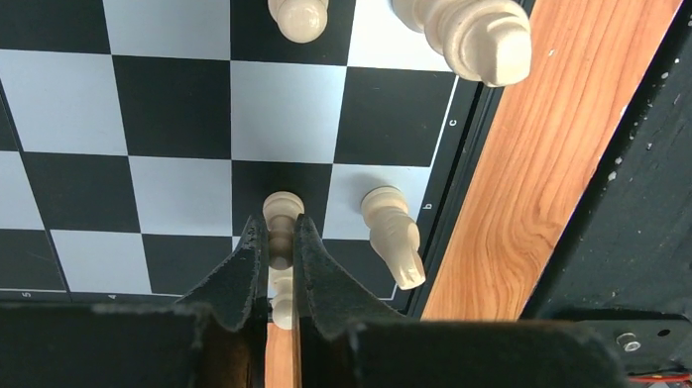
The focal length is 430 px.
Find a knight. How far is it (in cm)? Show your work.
Position in the image: (392, 234)
Endpoints: (372, 247), (417, 229)
Size in the image = sqrt((417 - 372)**2 + (247 - 229)**2) = 48 px
Real size ~ 1.6 cm
Depth = focal length * real size / size in the image = 430 * 1.6 / 48 = 14.3 cm
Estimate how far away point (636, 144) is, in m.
0.173
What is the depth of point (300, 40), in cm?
10.2
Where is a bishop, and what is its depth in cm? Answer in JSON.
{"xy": [466, 22], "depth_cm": 8.1}
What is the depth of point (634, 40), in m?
0.150
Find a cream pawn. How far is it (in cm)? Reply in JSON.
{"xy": [284, 206], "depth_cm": 14.9}
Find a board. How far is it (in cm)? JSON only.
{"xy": [157, 89], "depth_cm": 13.4}
